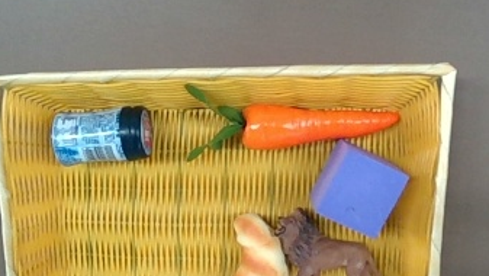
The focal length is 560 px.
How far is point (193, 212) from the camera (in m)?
0.55
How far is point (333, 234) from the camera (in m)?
0.54
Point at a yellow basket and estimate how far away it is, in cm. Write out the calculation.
Position in the image: (219, 79)
Edges: (4, 234), (442, 228)
Size in pixels = √((442 - 4)² + (234 - 228)²) = 438 px
True size ≈ 38.5 cm
Depth = focal length × true size / size in pixels = 560 × 38.5 / 438 = 49.2 cm
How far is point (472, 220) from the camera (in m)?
0.54
